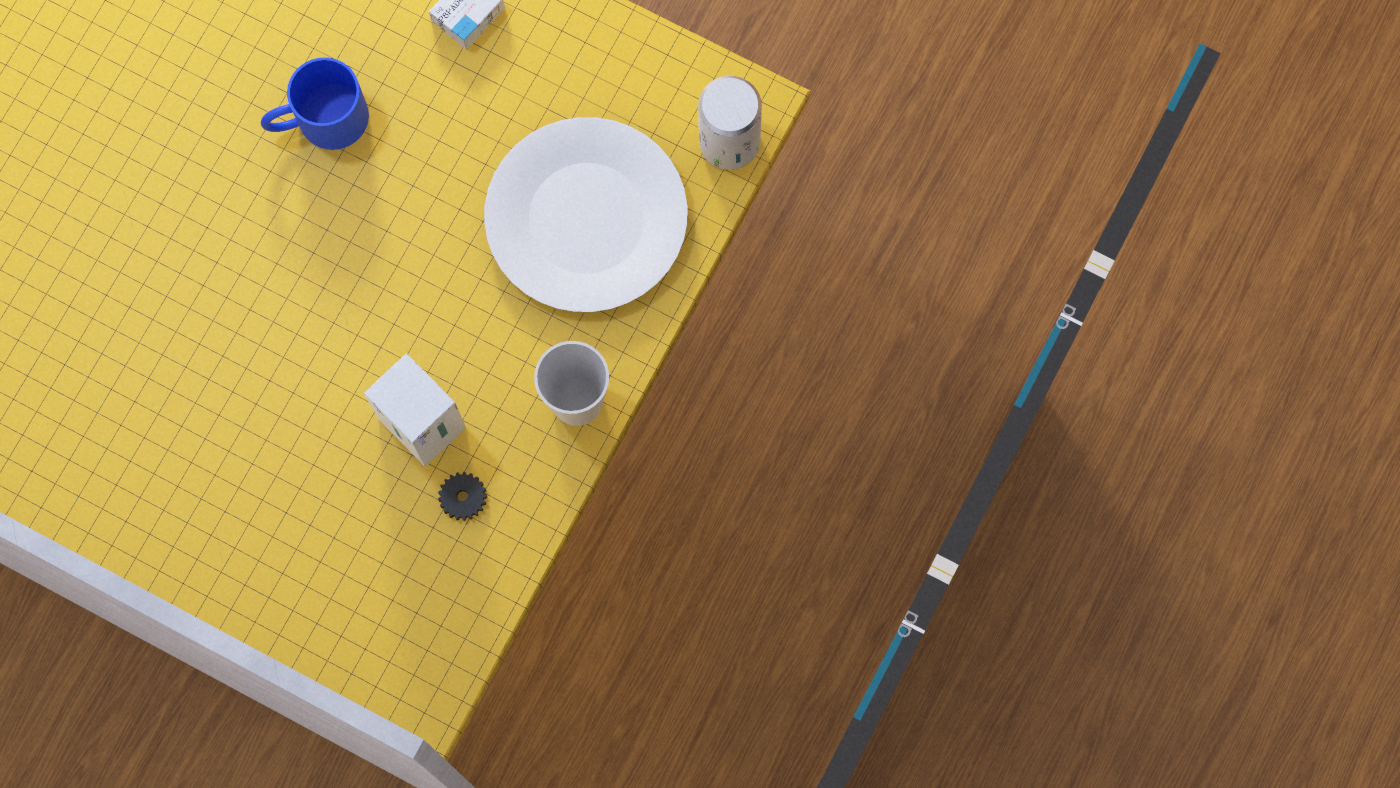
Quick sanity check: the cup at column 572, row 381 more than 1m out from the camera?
Yes.
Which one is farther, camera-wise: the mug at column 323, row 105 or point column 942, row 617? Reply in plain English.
Between the mug at column 323, row 105 and point column 942, row 617, the greater distance from the camera belongs to point column 942, row 617.
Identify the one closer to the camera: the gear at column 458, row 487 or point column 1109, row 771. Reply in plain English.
In the depth comparison of the gear at column 458, row 487 and point column 1109, row 771, the closer one is the gear at column 458, row 487.
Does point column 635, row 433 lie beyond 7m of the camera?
No.
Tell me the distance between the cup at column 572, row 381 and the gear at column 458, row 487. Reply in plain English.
The cup at column 572, row 381 and the gear at column 458, row 487 are 0.16m apart.
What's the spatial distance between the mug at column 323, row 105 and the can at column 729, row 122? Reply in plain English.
From the mug at column 323, row 105 to the can at column 729, row 122 it is 0.46m.
